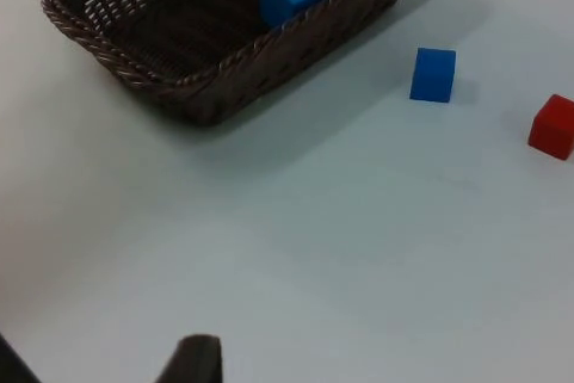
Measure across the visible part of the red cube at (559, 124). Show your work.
Physical size ≈ 3.8 cm
Opposite edges: (548, 152), (570, 101)
Apparent size = √((570 − 548)² + (152 − 101)²) = 56 px
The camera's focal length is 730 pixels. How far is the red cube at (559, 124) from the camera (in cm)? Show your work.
Distance from the camera = focal length × physical size ÷ apparent size = 730 × 3.8 ÷ 56 = 49.5 cm
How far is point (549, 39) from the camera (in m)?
0.599
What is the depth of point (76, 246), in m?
0.488
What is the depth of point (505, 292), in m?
0.444
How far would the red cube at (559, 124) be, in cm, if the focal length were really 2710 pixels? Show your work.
Distance from the camera = focal length × physical size ÷ apparent size = 2710 × 3.8 ÷ 56 = 183.9 cm
